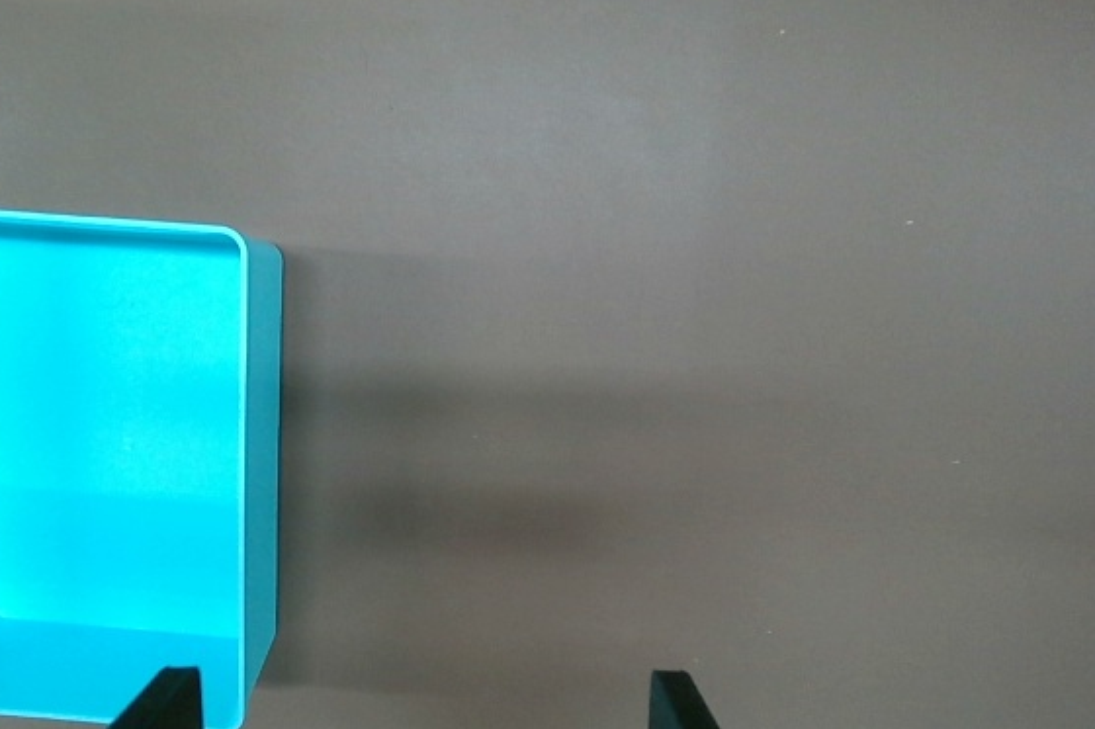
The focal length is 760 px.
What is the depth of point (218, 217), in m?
0.52
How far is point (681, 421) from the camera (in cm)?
53.9
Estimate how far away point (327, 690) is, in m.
0.59
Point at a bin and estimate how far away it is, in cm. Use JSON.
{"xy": [63, 470], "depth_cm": 55.9}
